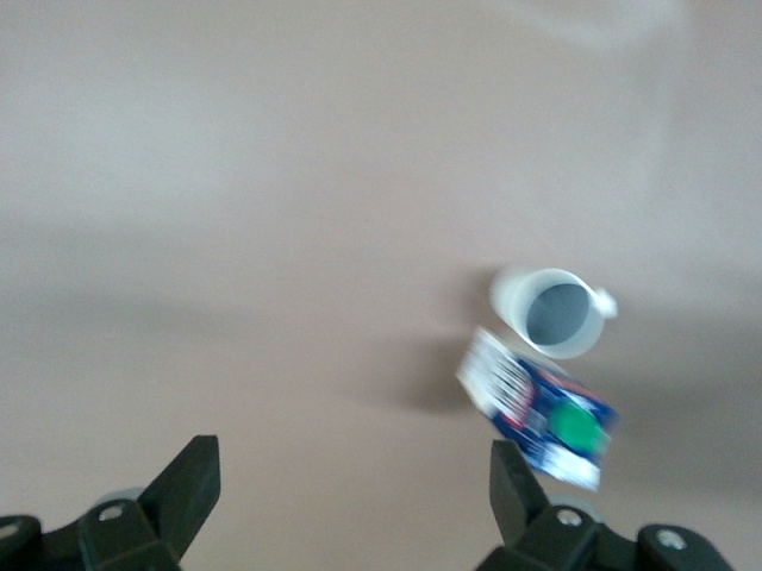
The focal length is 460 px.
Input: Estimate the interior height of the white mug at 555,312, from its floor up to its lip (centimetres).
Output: 9.6
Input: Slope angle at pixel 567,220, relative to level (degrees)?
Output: 0
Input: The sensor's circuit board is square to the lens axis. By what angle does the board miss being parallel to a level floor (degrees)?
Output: 8
